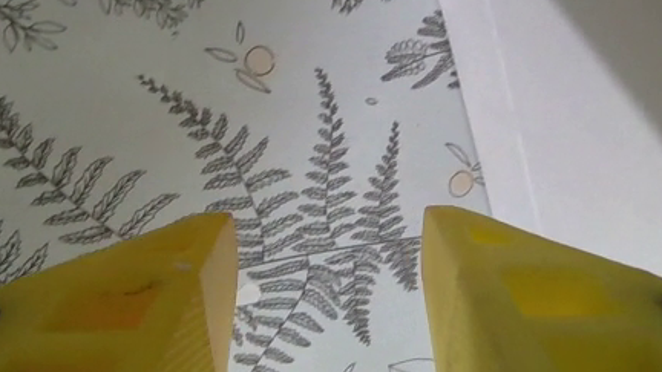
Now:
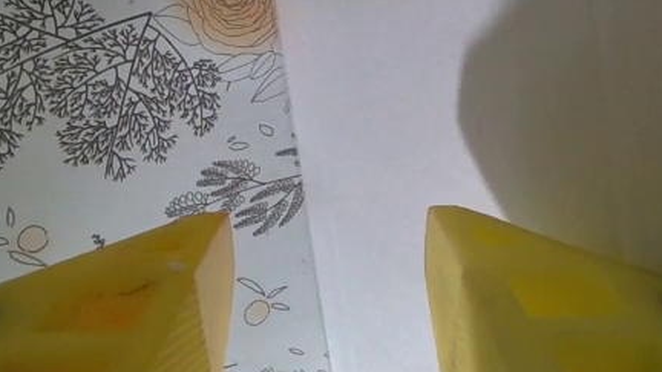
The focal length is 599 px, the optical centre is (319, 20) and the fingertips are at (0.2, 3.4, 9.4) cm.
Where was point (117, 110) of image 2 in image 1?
out of view
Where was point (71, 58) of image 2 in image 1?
out of view
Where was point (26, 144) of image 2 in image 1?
out of view
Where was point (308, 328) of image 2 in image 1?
[499, 207]
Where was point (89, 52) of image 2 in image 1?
out of view
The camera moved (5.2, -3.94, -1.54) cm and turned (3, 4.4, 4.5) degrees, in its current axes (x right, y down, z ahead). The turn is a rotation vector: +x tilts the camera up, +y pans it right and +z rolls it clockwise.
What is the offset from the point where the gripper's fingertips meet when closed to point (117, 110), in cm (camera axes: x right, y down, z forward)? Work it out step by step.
In image 1: out of view, so can't triangulate
Estimated depth ≈ 16.9 cm
Right of the camera = (x − centre x) × depth ÷ focal length = (117 − 319) × 16.9 ÷ 599 = -5.7 cm
Down from the camera = (y − centre y) × depth ÷ focal length = (110 − 20) × 16.9 ÷ 599 = 2.5 cm
From the fingertips = (right, down, depth) − fingertips = (-5.7, 2.5, 16.9) − (0.2, 3.4, 9.4) = (-5.9, -0.9, 7.5) cm
Would closing now pinch that exact spot? no
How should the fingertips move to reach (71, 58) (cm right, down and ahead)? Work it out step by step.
In image 1: out of view, so can't triangulate
Estimated depth ≈ 16.3 cm
Right of the camera = (x − centre x) × depth ÷ focal length = (71 − 319) × 16.3 ÷ 599 = -6.7 cm
Down from the camera = (y − centre y) × depth ÷ focal length = (58 − 20) × 16.3 ÷ 599 = 1.0 cm
From the fingertips = (right, down, depth) − fingertips = (-6.7, 1.0, 16.3) − (0.2, 3.4, 9.4) = (-6.9, -2.4, 6.9) cm
Would closing now pinch that exact spot? no
